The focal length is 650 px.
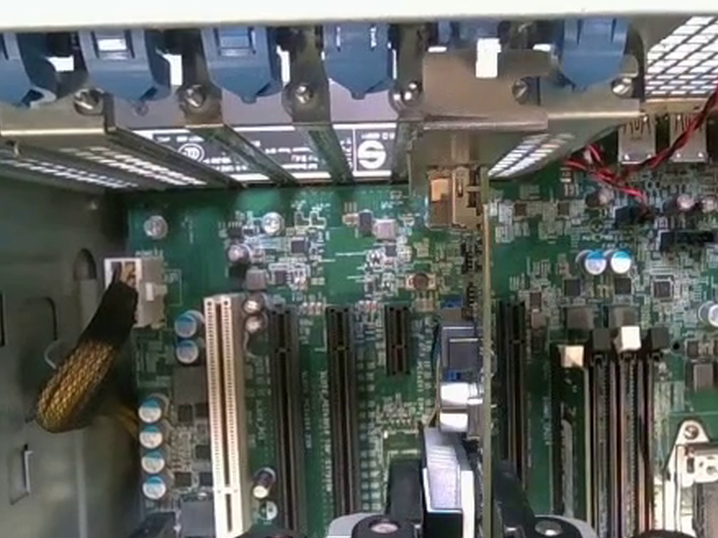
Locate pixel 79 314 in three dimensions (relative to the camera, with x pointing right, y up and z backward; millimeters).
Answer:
(-91, -15, -215)

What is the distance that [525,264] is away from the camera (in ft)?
0.757

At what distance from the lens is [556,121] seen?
0.125 meters

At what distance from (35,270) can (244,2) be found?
0.139 m

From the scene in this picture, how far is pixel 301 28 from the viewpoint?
0.115 m

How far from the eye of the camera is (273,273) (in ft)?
0.765

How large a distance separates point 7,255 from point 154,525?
108 mm

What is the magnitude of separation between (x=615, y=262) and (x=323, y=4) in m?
0.172

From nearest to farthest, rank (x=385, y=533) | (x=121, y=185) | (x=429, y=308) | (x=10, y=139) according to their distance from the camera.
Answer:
(x=385, y=533)
(x=10, y=139)
(x=121, y=185)
(x=429, y=308)

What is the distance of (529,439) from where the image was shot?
23.1cm

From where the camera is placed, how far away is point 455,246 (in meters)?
0.231

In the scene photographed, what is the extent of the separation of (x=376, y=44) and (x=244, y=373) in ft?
0.503

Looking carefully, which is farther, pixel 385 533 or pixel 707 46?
pixel 707 46

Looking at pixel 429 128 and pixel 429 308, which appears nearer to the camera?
pixel 429 128

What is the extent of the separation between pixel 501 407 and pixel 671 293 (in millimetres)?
75

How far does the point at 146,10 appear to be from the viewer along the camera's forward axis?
81 millimetres

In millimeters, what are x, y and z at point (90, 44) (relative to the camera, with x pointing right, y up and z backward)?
(-44, 37, -109)

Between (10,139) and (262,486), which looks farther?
(262,486)

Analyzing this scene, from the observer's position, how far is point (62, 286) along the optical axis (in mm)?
205

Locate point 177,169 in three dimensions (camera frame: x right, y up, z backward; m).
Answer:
(-0.051, 0.028, -0.185)

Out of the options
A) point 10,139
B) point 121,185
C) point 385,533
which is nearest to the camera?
point 385,533

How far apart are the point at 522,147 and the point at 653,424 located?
0.131 m

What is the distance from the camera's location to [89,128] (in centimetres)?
12.5
